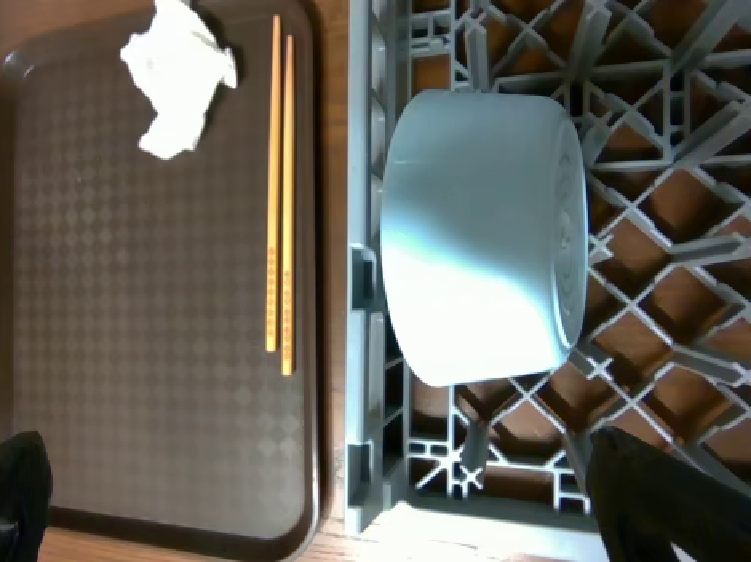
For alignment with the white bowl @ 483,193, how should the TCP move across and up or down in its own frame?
right by 4.8 cm / up by 3.1 cm
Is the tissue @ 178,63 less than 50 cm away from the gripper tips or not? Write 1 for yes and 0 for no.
1
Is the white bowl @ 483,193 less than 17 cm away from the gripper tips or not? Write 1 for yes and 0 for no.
1
